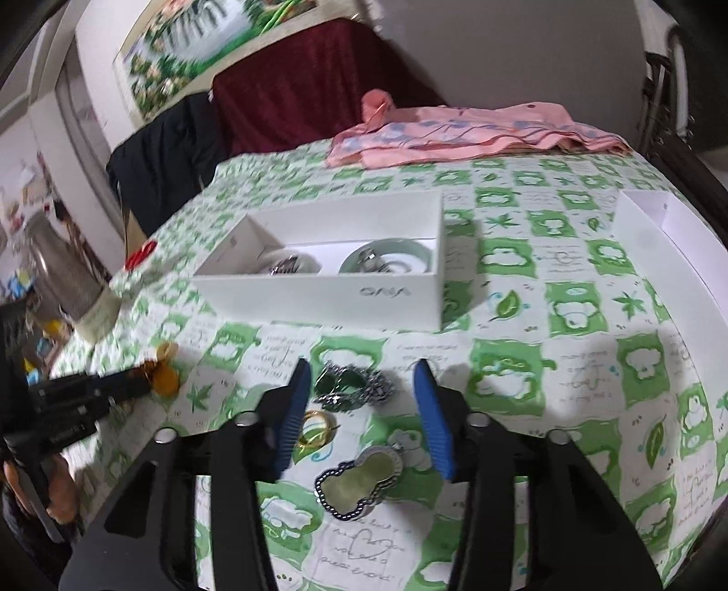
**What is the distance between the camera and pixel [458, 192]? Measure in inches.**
It's about 10.4 in away.

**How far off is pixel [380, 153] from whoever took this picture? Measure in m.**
Close to 0.349 m.

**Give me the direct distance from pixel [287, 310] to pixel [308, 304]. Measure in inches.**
I'd say 0.8 in.

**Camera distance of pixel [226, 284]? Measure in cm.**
That's 18.1 cm.

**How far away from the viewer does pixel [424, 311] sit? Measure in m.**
I'd estimate 0.150 m.

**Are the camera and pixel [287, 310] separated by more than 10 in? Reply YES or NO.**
NO.

